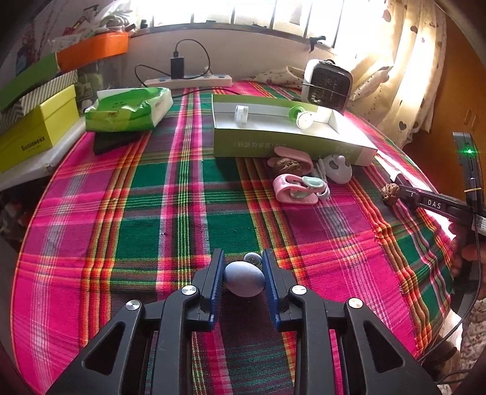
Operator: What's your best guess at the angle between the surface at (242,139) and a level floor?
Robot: 89 deg
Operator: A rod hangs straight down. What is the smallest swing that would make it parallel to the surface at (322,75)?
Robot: 2 deg
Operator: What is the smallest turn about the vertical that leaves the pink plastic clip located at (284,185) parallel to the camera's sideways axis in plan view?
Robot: 3 deg
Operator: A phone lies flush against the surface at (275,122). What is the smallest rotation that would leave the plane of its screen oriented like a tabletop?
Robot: 1 deg
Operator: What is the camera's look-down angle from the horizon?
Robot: 46 deg
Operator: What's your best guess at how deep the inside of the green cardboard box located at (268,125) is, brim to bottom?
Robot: 4 centimeters
